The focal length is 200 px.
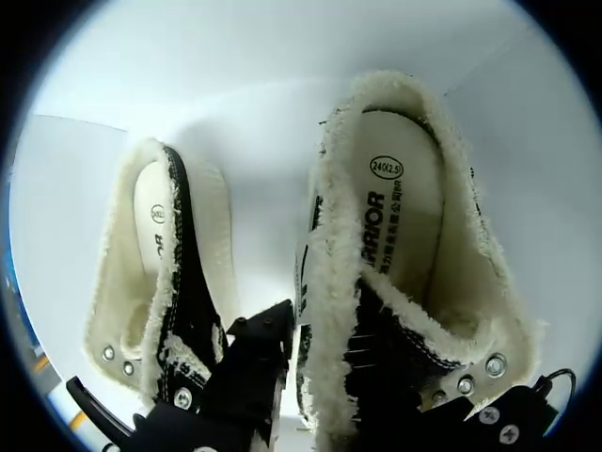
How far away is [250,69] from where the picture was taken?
0.345ft

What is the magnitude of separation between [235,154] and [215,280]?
8.5 centimetres

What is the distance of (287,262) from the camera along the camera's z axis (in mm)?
125

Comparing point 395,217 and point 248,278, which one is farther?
point 248,278

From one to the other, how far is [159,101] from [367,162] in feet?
0.57

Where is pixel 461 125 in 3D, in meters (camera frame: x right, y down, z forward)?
(0.126, -0.086, 0.107)

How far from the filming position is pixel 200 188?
115 millimetres

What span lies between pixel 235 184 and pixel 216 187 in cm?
1.3

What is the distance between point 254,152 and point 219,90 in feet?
0.20

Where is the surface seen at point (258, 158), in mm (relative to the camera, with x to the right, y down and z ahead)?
(-30, -45, 115)

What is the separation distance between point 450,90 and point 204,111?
198 mm

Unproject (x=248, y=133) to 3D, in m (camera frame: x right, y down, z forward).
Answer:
(-0.037, -0.063, 0.113)

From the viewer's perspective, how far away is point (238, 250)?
0.406 ft

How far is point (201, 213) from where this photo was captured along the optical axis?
0.382ft

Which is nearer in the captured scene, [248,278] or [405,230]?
[405,230]

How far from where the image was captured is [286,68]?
104 mm

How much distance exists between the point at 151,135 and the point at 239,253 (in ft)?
0.41

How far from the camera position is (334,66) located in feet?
0.34

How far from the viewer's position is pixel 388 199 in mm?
104

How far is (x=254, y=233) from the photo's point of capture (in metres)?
0.12
